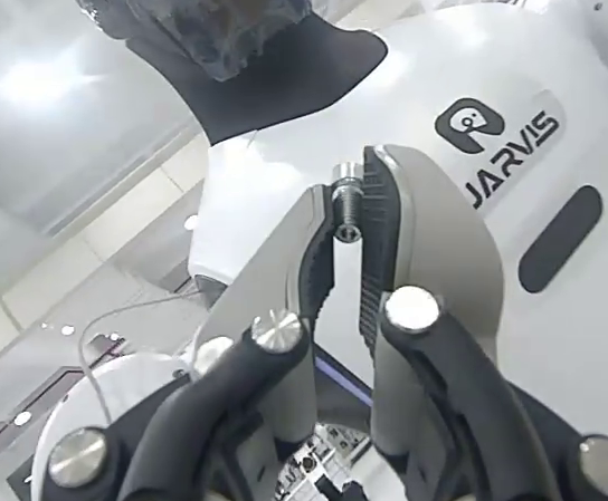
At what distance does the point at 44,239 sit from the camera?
4789 mm

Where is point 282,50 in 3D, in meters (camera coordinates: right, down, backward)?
(-0.012, -0.140, -0.358)

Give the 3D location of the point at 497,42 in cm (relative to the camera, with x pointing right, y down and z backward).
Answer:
(11.9, -12.5, -30.3)

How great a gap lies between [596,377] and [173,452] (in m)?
0.279

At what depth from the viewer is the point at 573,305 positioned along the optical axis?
0.918 feet

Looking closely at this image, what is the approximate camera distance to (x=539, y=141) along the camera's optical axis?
0.863 feet

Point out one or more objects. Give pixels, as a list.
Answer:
- small threaded metal bolt (345, 202)

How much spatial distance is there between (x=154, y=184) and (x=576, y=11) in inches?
169.55

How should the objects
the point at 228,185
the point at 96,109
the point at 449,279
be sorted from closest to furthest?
1. the point at 449,279
2. the point at 228,185
3. the point at 96,109

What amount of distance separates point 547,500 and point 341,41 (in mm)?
336

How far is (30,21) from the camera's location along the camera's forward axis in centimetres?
319.1

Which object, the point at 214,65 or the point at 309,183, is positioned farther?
the point at 214,65

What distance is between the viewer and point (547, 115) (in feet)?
0.877

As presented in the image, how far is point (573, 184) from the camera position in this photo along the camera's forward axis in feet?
0.890

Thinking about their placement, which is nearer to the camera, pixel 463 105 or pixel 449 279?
pixel 449 279

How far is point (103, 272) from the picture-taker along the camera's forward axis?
14.697ft

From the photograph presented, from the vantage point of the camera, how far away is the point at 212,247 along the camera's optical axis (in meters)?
0.343

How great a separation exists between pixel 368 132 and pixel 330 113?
1.29 inches
